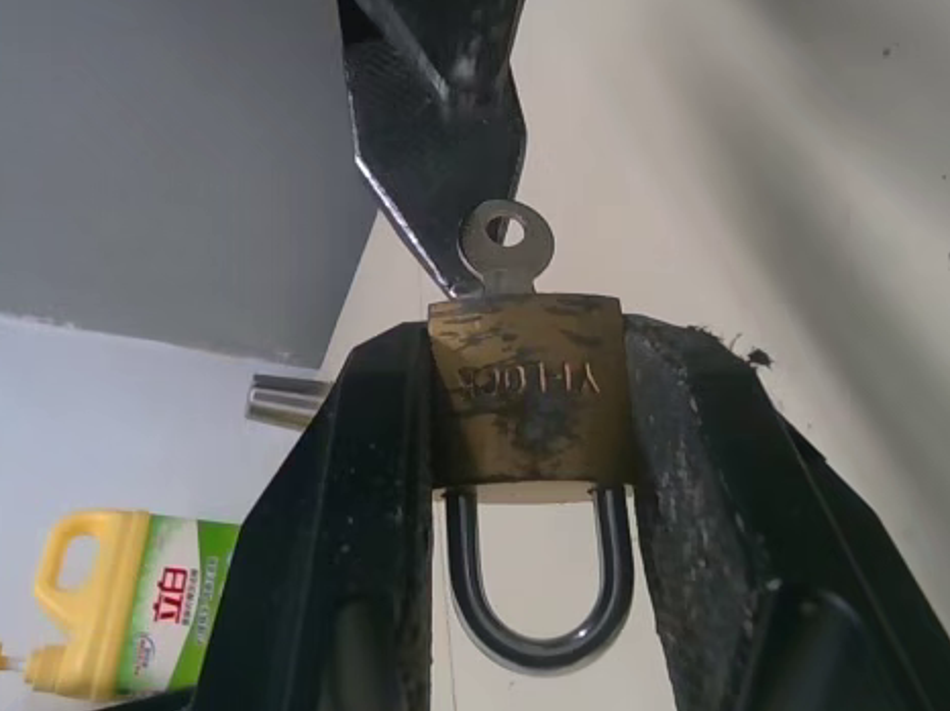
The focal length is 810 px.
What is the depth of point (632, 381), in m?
0.090
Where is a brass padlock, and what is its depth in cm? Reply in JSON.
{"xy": [533, 404], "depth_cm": 8.9}
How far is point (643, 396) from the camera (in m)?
0.086
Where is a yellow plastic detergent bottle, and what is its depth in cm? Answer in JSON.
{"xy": [139, 618], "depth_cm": 48.0}
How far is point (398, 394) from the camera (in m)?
0.076
